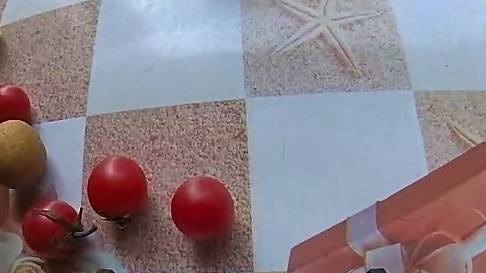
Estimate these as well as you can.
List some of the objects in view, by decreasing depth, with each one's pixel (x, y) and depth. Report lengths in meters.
- red cherry tomato: [116, 188]; 0.122 m
- red cherry tomato: [54, 229]; 0.121 m
- red cherry tomato: [202, 207]; 0.117 m

